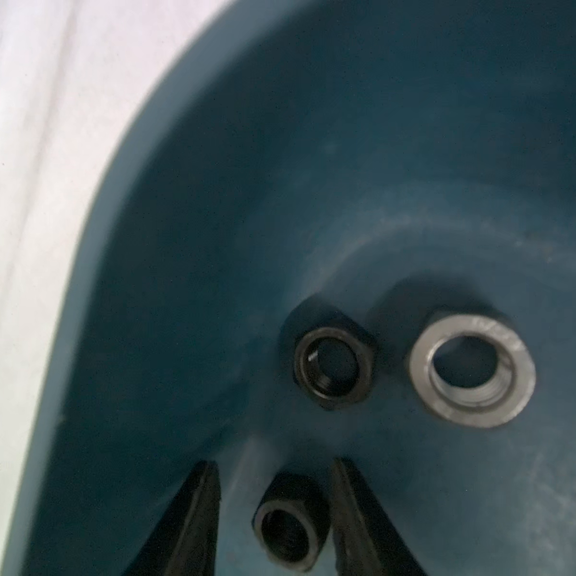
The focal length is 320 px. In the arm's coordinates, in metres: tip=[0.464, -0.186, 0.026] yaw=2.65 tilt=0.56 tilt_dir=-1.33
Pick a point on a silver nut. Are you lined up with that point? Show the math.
Silver nut: at (472, 368)
Where the gripper would land: (274, 459)
Offset right in the picture: about 0.051 m
Offset up in the picture: about 0.033 m
Picture right, in the arm's axes = (cos(yaw), sin(yaw)) = (cos(2.65), sin(2.65)) = (-0.882, 0.472)
Picture up, in the arm's axes = (-sin(yaw), cos(yaw)) = (-0.472, -0.882)
Move = offset right * picture right + offset up * picture up = 0.051 * (-0.882, 0.472) + 0.033 * (-0.472, -0.882) = (-0.061, -0.005) m
Target = tip + move = (0.464, -0.186) + (-0.061, -0.005) = (0.403, -0.191) m
Distance to move = sqrt((-0.061)^2 + (-0.005)^2) = 0.061 m
Lined up (within 0.02 m)? 0.061 >= 0.02, so no
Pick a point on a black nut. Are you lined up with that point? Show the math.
Black nut: at (293, 528)
Where the gripper would land: (274, 459)
Offset right in the picture: about 0.007 m
Offset up in the picture: about -0.015 m
Picture right, in the arm's axes = (cos(yaw), sin(yaw)) = (cos(2.65), sin(2.65)) = (-0.882, 0.472)
Picture up, in the arm's axes = (-sin(yaw), cos(yaw)) = (-0.472, -0.882)
Move = offset right * picture right + offset up * picture up = 0.007 * (-0.882, 0.472) + (-0.015) * (-0.472, -0.882) = (0.001, 0.017) m
Target = tip + move = (0.464, -0.186) + (0.001, 0.017) = (0.465, -0.169) m
Distance to move = sqrt(0.001^2 + 0.017^2) = 0.017 m
Lined up (within 0.02 m)? 0.017 < 0.02, so yes
